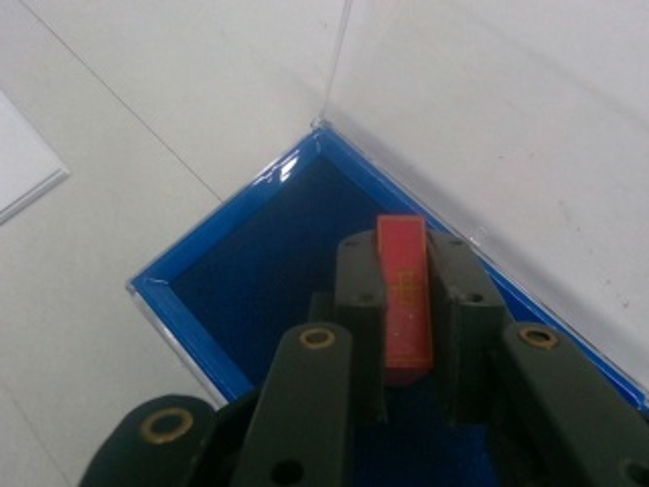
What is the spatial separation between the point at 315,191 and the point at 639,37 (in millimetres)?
158

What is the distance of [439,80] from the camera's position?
179mm

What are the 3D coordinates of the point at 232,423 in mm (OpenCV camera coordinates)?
(-13, 26, 65)

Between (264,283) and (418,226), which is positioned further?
(264,283)

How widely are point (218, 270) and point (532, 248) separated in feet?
0.346

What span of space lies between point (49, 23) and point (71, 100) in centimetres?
5.0

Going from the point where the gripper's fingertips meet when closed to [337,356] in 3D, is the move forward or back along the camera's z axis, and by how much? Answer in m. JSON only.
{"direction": "back", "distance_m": 0.045}

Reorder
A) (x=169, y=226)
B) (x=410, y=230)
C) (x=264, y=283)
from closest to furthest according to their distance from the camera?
1. (x=410, y=230)
2. (x=264, y=283)
3. (x=169, y=226)

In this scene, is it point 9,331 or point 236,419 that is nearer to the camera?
point 236,419

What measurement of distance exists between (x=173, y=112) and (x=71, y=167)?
44mm

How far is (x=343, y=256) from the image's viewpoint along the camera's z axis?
0.312 ft

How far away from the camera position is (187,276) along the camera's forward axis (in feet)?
0.460

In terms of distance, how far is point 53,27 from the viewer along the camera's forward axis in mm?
211

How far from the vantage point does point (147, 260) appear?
16.1cm

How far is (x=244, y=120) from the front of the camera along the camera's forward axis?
7.11 inches

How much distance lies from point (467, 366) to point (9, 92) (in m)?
0.218

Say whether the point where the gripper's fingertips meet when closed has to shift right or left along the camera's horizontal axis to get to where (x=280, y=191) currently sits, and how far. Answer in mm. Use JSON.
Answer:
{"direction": "left", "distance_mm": 32}

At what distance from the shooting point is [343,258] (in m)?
0.094

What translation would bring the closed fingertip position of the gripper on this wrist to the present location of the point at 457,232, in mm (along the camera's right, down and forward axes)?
(29, -10, 41)

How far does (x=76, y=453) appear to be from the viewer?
0.458 ft

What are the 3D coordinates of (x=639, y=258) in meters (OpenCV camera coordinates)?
(0.108, 0.005, 0.142)

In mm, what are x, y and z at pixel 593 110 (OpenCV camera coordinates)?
(107, -53, 166)

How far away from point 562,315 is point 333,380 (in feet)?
0.357

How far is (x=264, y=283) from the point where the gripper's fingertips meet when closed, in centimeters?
4.5

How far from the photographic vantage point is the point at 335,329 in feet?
0.241

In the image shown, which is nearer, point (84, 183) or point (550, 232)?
point (550, 232)

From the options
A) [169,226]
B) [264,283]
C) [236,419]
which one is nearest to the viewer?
[236,419]
